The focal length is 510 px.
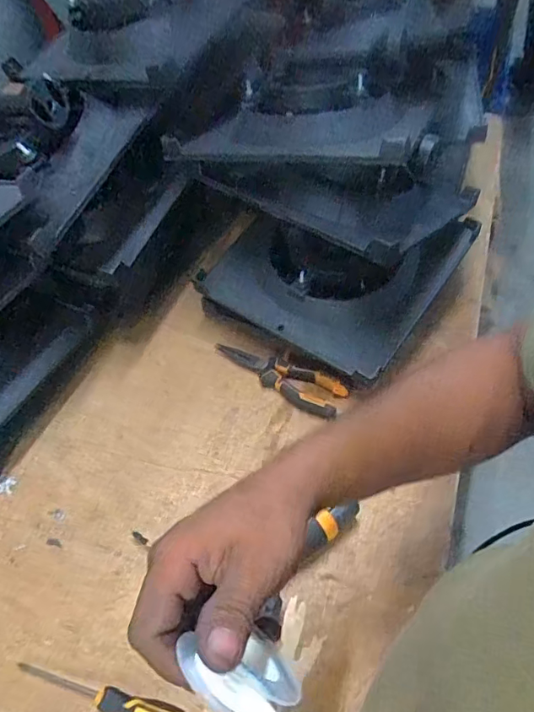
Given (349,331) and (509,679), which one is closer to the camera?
(509,679)

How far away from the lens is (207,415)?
69.7 cm

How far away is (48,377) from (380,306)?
456 mm

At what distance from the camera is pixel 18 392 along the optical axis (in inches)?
26.78

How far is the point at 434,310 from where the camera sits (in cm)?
75.1

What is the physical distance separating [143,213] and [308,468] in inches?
19.53

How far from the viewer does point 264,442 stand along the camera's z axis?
0.66 m

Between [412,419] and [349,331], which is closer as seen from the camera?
[412,419]

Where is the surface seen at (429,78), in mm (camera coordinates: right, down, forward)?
(280, -476, 884)

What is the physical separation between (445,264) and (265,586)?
1.770 ft

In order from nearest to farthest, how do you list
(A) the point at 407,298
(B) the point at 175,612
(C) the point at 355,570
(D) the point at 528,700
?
(D) the point at 528,700 → (B) the point at 175,612 → (C) the point at 355,570 → (A) the point at 407,298

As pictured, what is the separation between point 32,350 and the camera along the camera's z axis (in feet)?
2.26

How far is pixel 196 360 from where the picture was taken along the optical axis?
75.7 cm

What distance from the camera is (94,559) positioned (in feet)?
1.93

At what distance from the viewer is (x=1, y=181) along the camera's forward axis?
617mm

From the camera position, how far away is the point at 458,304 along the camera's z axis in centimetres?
76.9

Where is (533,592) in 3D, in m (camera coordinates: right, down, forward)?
(0.119, 0.105, 0.216)

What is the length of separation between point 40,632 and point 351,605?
1.097 feet

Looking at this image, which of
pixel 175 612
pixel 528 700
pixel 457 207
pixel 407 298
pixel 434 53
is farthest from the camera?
pixel 434 53

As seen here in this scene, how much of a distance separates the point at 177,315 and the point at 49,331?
0.609ft

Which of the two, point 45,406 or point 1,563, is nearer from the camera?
point 1,563

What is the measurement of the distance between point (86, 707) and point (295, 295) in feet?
1.68

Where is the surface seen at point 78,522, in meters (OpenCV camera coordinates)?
(-0.228, 0.203, 0.620)
